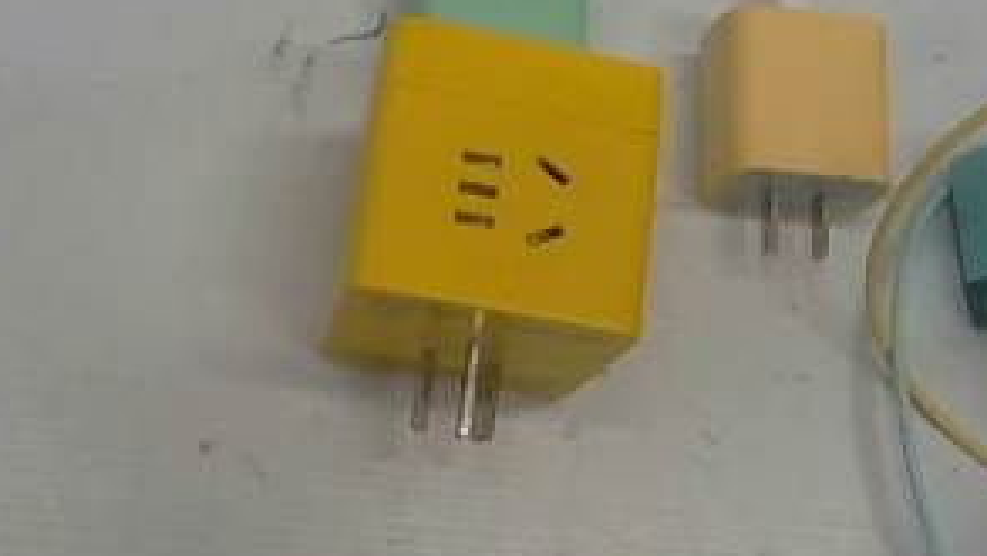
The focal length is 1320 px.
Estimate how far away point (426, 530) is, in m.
0.30
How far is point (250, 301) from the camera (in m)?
0.30
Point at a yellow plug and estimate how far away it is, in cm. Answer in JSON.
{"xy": [496, 254], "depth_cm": 25.2}
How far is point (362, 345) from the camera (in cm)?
28.5
